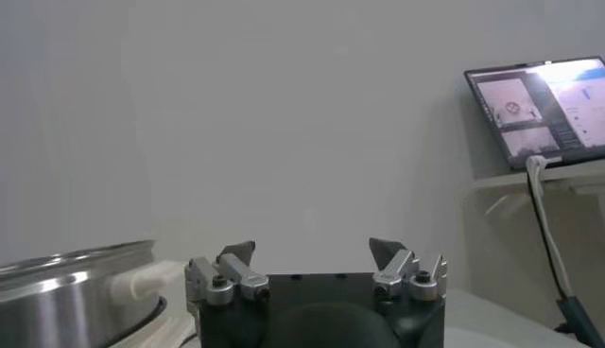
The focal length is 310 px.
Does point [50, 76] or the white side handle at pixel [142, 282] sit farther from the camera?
point [50, 76]
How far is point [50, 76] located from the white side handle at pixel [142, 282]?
~59.5 centimetres
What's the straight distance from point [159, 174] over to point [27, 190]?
~25.8 centimetres
